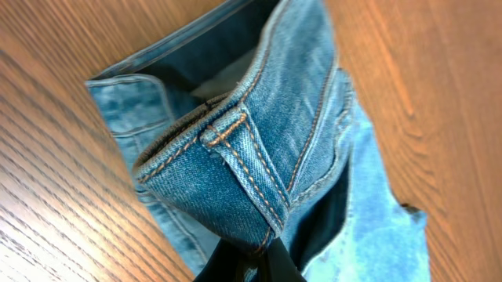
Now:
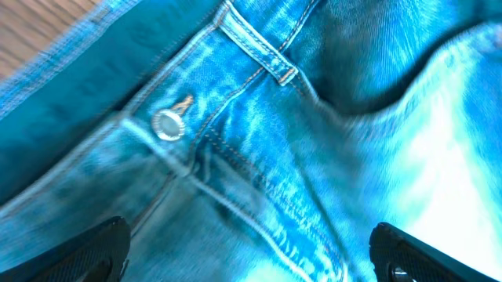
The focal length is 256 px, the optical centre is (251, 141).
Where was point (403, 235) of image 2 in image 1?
on the gripper
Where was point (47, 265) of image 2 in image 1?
on the gripper
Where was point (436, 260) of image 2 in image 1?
on the gripper
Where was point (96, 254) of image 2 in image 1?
on the gripper
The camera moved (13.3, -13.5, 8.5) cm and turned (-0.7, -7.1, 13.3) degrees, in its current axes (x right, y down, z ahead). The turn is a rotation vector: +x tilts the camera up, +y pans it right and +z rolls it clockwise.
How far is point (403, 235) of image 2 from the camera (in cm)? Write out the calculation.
Match in image 1: it moves with the camera, so can't triangulate
Estimated depth ≈ 7.9 cm
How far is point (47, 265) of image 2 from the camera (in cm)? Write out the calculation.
Match in image 1: it moves with the camera, so can't triangulate
Estimated depth ≈ 6.0 cm
